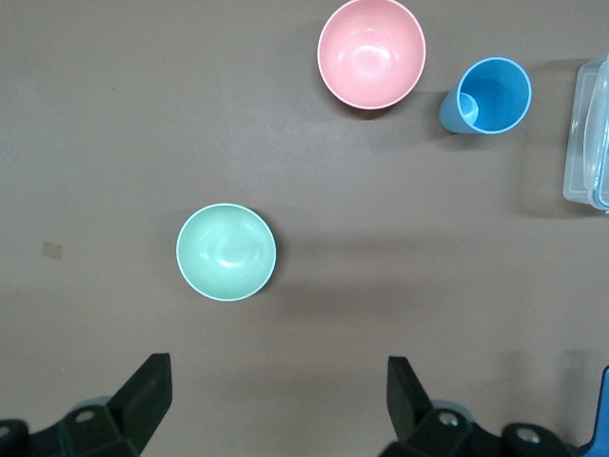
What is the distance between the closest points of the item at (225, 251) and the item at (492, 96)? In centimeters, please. 27 cm
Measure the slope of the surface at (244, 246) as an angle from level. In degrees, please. 3°
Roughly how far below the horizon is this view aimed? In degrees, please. 82°
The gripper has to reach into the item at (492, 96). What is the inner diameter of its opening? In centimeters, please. 7 cm
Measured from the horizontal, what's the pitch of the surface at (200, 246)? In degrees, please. 40°
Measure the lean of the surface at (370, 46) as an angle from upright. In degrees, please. 77°
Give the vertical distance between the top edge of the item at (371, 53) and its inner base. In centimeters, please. 3 cm
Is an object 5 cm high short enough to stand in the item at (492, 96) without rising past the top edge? yes
